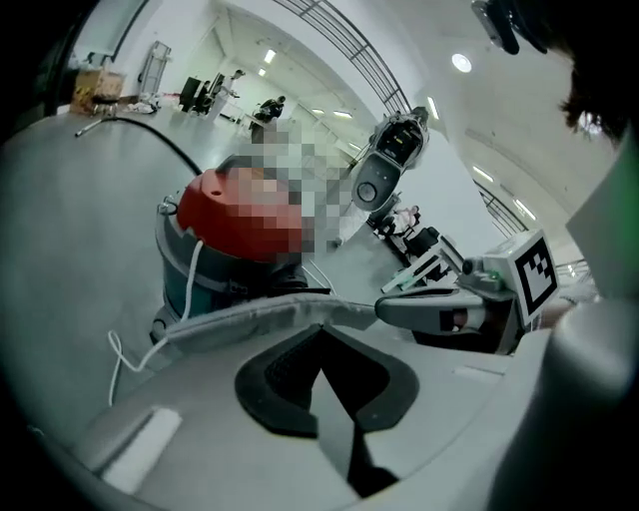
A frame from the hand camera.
Q: Guess how far the spot at pixel (273,267) is from the lens.
A: It's 0.21m away.
Q: Find which of the spot at pixel (380,220) and the spot at pixel (421,263) lies farther from the camera.
A: The spot at pixel (380,220) is more distant.
Q: Guess how far the spot at pixel (375,232) is from the lens.
A: Looks like 3.61m.
